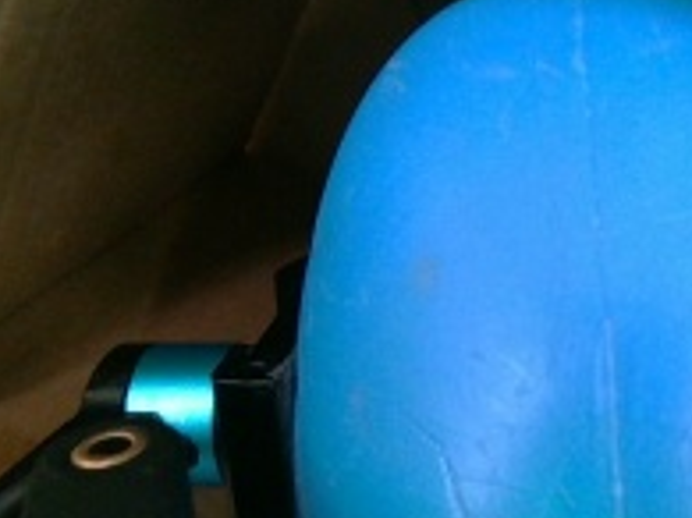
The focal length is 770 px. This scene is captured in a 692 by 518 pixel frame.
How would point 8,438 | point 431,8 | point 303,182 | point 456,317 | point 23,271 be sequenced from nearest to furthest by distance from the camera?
point 456,317 < point 8,438 < point 23,271 < point 431,8 < point 303,182

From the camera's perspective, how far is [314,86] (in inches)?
8.16

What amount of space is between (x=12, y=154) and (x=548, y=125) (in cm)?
6.2

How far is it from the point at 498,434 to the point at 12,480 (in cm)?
4.9

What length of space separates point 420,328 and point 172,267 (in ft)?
0.317

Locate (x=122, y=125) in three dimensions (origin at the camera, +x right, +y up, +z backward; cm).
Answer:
(-3.2, 2.0, -12.5)

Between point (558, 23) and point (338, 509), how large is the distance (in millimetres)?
49

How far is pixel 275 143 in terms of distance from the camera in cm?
21.4

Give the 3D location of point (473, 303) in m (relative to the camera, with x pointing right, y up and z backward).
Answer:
(0.011, -0.004, -0.064)

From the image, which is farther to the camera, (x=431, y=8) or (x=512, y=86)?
(x=431, y=8)

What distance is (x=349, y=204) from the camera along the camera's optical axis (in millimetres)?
76

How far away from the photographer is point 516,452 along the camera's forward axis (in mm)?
59

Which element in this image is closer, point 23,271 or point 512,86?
point 512,86

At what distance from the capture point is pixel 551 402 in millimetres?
59

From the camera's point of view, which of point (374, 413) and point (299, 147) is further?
point (299, 147)

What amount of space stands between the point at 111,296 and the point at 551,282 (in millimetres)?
93

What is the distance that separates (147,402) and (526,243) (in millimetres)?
43

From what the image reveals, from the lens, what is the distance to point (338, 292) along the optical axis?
73mm

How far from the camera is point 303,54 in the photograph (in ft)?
0.672

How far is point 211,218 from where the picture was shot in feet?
0.576

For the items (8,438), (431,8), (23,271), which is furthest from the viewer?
(431,8)

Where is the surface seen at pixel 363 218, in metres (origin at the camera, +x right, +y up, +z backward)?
(0.002, 0.004, -0.073)

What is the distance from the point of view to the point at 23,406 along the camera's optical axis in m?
0.107
